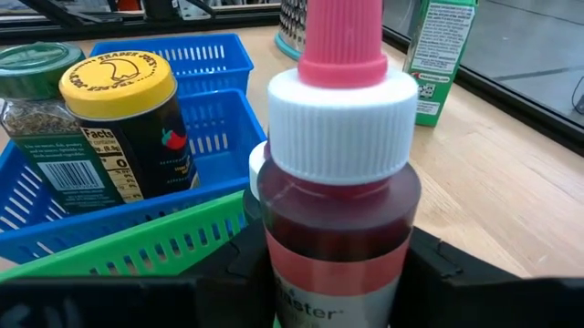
Operator: If the green-lidded jar at column 37, row 121 and the bottle at column 339, row 188 traded places, would the bottle at column 339, row 188 then be on the right or left of the green-lidded jar at column 37, row 121 in the photo?
Robot: Left.
Operator: If you cut the photo in half but wanted to keep the yellow-lidded jar at column 119, row 87, which half would you throw away, left or right?
Robot: Right.
Operator: To check whether a tray fits between them, you run a ruler from the bottle at column 339, row 188 toward the yellow-lidded jar at column 119, row 87. Which way in the picture does it point, left or right?
Robot: Left.
Operator: Someone says the bottle at column 339, row 188 is farther from the camera than the green-lidded jar at column 37, row 121. Are they right?
Robot: No.
Operator: Suppose you skip the bottle at column 339, row 188 except when it is nearer the camera than the green-lidded jar at column 37, row 121. Do you skip the bottle at column 339, row 188?
Robot: No.
